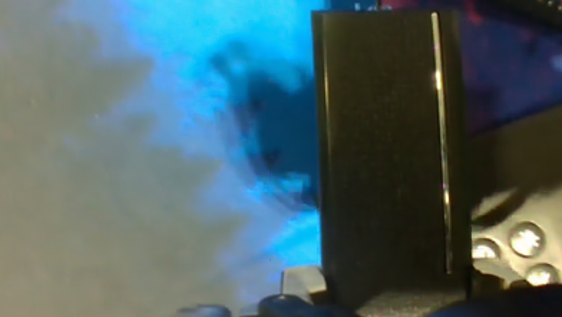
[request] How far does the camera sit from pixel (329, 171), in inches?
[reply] Roughly 7.2 in.
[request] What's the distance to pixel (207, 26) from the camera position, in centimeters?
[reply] That's 27.3 cm.
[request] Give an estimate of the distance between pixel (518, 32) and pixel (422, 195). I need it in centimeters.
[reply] Close to 13.0 cm.
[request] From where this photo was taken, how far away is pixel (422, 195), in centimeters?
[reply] Approximately 17.7 cm.
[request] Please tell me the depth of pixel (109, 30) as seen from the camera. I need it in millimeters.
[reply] 273 mm or so.
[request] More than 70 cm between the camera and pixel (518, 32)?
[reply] no
